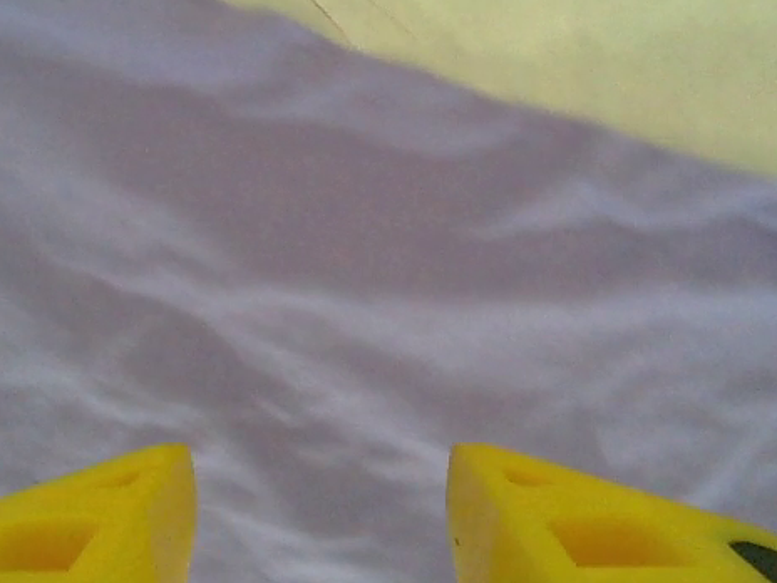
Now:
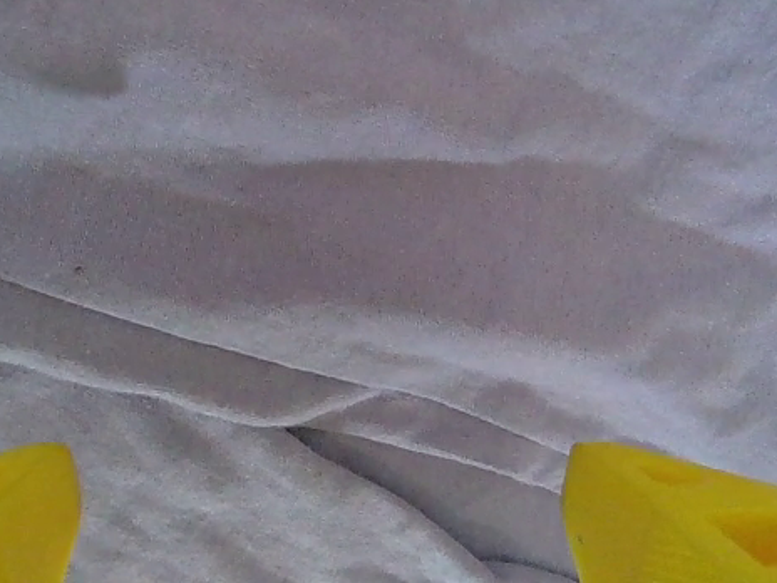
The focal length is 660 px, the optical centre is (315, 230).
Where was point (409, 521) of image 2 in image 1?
out of view
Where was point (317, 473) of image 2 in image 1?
out of view
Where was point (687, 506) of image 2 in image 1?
on the gripper
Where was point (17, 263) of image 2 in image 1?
out of view
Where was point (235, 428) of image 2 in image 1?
out of view
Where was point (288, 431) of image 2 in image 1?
out of view
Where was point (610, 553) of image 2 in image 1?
on the gripper
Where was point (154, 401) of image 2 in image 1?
out of view
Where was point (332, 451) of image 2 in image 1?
out of view
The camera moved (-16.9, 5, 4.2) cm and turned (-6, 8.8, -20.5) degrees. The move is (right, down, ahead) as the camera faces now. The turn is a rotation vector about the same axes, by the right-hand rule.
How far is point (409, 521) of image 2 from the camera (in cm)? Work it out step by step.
In image 1: out of view, so can't triangulate
Depth ≈ 13.8 cm
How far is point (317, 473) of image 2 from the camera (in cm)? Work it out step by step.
In image 1: out of view, so can't triangulate
Depth ≈ 13.2 cm
